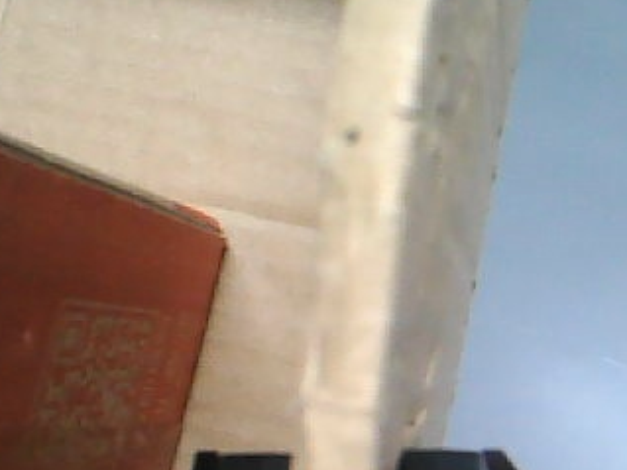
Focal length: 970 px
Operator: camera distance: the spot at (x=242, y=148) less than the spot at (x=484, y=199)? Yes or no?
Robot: No
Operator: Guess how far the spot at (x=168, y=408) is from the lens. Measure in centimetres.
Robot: 26.0
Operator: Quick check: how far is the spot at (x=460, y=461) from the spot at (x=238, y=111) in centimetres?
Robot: 18.0
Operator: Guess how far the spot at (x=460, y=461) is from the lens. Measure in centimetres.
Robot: 10.7
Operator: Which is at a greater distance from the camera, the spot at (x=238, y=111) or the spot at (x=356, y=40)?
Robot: spot at (x=238, y=111)
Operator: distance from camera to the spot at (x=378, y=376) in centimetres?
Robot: 9.7
